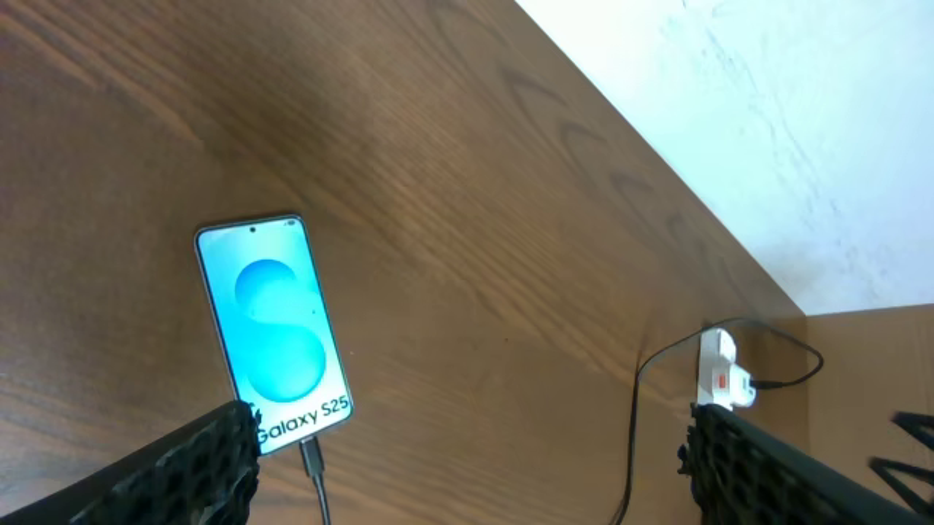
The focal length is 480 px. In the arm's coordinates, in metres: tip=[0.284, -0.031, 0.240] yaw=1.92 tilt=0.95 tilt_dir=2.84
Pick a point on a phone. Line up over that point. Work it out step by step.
Phone: pixel (254, 253)
Going straight down, the gripper lands at: (197, 397)
Error right in the image ≈ 0.019 m
Error up in the image ≈ 0.091 m
Image right, in the arm's axes = (cos(yaw), sin(yaw)) = (cos(1.92), sin(1.92)) = (-0.342, 0.940)
Image up, in the arm's axes = (-sin(yaw), cos(yaw)) = (-0.940, -0.342)
Move = error right * image right + error up * image up = 0.019 * (-0.342, 0.940) + 0.091 * (-0.940, -0.342) = (-0.092, -0.013) m
Target = tip + move = (0.284, -0.031) + (-0.092, -0.013) = (0.192, -0.044) m
Length of the move = sqrt((-0.092)^2 + (-0.013)^2) = 0.093 m
Lined up already (within 0.02 m)? 0.093 >= 0.02, so no
